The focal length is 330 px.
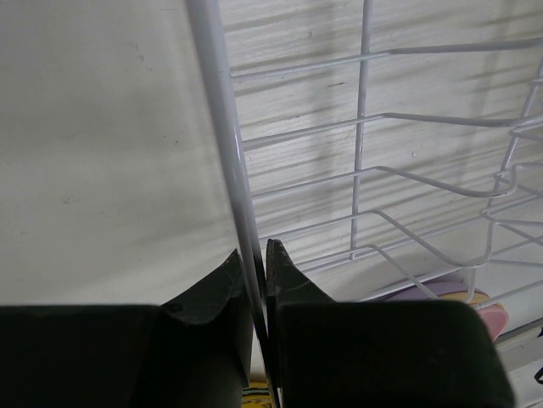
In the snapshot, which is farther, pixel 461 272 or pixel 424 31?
pixel 461 272

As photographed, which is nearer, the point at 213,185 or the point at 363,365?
the point at 363,365

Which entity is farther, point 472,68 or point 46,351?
point 472,68

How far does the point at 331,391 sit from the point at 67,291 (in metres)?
0.21

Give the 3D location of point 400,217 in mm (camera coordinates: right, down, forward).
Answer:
(95, 6, 245)

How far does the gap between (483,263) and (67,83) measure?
0.36 metres

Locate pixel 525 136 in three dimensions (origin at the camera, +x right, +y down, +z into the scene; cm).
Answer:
(18.3, -5.2, 23.4)

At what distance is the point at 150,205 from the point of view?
0.18 meters

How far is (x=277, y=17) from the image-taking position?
14.1 centimetres

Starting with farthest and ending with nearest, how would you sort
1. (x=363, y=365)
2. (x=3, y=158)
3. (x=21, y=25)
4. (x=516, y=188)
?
(x=516, y=188)
(x=3, y=158)
(x=21, y=25)
(x=363, y=365)

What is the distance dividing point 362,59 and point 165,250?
152 mm

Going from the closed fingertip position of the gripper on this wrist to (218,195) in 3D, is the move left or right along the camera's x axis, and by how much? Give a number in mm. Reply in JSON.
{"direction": "left", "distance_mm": 25}

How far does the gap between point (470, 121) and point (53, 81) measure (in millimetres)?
223

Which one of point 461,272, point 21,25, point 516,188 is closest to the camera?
point 21,25

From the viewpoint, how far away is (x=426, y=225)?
0.864ft

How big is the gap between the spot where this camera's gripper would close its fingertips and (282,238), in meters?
0.07

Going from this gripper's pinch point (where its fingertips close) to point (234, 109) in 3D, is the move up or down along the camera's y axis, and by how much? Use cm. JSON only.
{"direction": "up", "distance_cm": 6.4}

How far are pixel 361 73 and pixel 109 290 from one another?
7.60 inches

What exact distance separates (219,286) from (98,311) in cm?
5.7

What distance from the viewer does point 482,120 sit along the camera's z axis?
204mm

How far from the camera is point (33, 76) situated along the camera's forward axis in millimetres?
128

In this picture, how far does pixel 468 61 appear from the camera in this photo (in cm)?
18.0

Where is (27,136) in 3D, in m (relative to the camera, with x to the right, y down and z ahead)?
(-0.105, -0.031, 0.140)

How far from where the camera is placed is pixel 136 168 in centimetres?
16.3

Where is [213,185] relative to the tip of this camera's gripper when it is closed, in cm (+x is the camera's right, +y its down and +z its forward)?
(-2.7, -2.9, 3.2)

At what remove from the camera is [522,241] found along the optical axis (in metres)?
0.33

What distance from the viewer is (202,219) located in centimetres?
19.3
